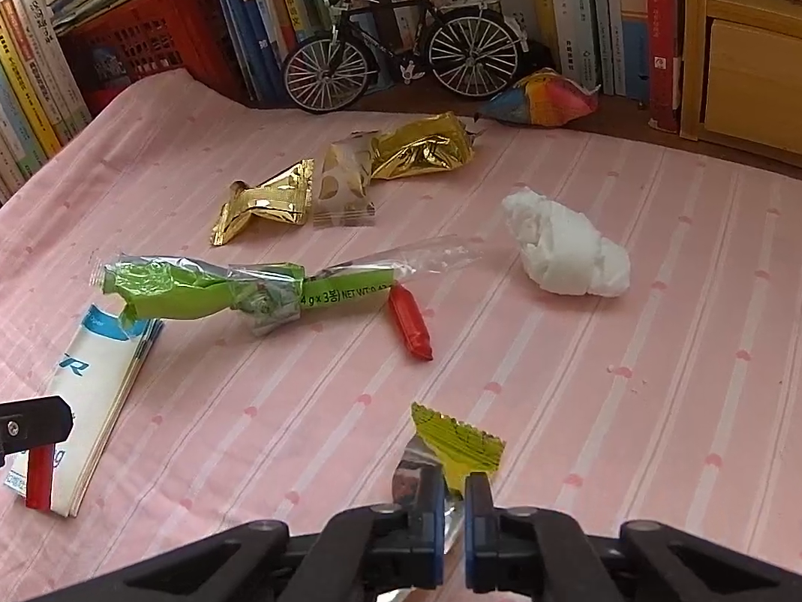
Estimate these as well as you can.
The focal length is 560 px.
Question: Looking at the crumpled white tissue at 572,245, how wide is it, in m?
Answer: 0.038 m

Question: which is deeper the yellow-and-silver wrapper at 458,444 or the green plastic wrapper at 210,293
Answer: the green plastic wrapper

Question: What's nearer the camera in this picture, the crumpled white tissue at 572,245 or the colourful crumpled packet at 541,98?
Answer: the crumpled white tissue

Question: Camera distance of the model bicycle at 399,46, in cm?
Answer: 37.5 cm

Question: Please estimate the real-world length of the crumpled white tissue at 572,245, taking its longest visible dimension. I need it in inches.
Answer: 2.3 in

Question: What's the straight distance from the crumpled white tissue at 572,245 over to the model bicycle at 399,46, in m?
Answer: 0.252 m

